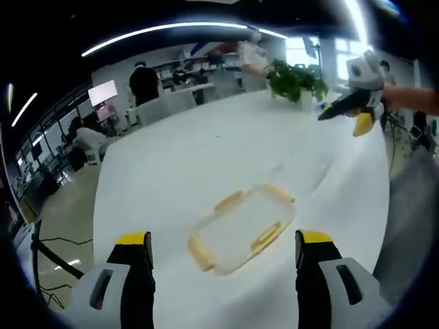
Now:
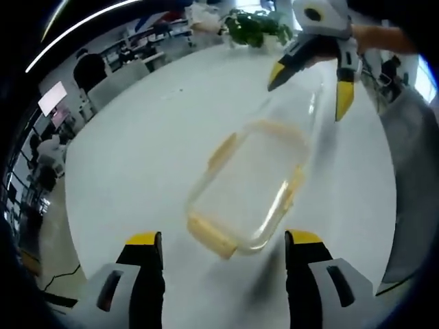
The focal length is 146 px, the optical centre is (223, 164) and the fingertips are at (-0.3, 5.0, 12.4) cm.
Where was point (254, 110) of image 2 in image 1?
[267, 171]
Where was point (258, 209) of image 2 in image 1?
[238, 246]
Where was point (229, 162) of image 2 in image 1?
[231, 210]
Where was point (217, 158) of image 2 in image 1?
[221, 206]
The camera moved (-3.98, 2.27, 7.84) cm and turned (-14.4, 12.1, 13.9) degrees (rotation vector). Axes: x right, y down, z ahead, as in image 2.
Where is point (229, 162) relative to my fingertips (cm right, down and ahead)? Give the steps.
Match in image 1: (231, 210)
Lens distortion: small
Without the rotation = (231, 210) rotated by (14.4, -12.1, -13.9) degrees = (207, 173)
Parallax in x = 207 - 229 = -22 px
Pixels from centre = 207 - 223 = -16 px
Depth = (focal length * move right - pixels from centre * move ahead) / parallax = (146 * (-3.98) - (-16) * 7.84) / (-22) = (-581.08 - (-125.44)) / (-22) = -455.64 / (-22) = 20.7 cm
Right of the camera = (x - centre x) * depth / focal length = (229 - 223) * 20.7 / 146 = 0.9 cm
Down from the camera = (y - centre y) * depth / focal length = (162 - 164) * 20.7 / 146 = -0.3 cm
From the fingertips = (right, down, depth) - fingertips = (0.9, -0.3, 20.7) - (-0.3, 5.0, 12.4) = (1.2, -5.3, 8.3) cm
Would closing now pinch that exact spot? no
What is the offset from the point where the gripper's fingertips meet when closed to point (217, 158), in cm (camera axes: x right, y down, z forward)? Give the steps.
Match in image 1: (221, 206)
Lens distortion: small
Without the rotation = (221, 206) rotated by (14.4, -12.1, -13.9) degrees = (196, 172)
Parallax in x = 196 - 217 = -21 px
Pixels from centre = 196 - 223 = -27 px
Depth = (focal length * move right - pixels from centre * move ahead) / parallax = (146 * (-3.98) - (-27) * 7.84) / (-21) = (-581.08 - (-211.68)) / (-21) = -369.4 / (-21) = 17.6 cm
Right of the camera = (x - centre x) * depth / focal length = (217 - 223) * 17.6 / 146 = -0.7 cm
Down from the camera = (y - centre y) * depth / focal length = (158 - 164) * 17.6 / 146 = -0.7 cm
From the fingertips = (right, down, depth) - fingertips = (-0.7, -0.7, 17.6) - (-0.3, 5.0, 12.4) = (-0.4, -5.7, 5.2) cm
Would closing now pinch that exact spot? no
